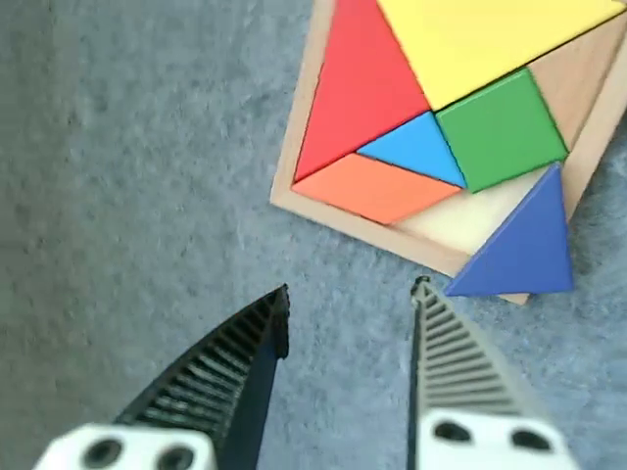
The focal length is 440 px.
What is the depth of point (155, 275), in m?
0.27
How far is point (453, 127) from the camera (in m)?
0.17
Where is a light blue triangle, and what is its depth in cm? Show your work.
Pixel: (416, 147)
Endpoints: (411, 169), (430, 112)
Size in pixels = sqrt((430 - 411)^2 + (169 - 112)^2) = 60 px
Actual size ≈ 2.3 cm
Depth = focal length * actual size / size in pixels = 440 * 2.3 / 60 = 16.9 cm
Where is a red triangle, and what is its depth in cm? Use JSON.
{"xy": [368, 93], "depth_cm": 18.1}
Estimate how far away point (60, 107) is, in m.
0.27
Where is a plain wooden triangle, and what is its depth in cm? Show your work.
Pixel: (569, 75)
Endpoints: (543, 56), (601, 83)
Size in pixels = sqrt((601 - 543)^2 + (83 - 56)^2) = 64 px
Actual size ≈ 2.1 cm
Depth = focal length * actual size / size in pixels = 440 * 2.1 / 64 = 14.4 cm
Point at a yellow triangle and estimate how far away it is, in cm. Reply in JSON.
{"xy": [460, 44], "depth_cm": 16.4}
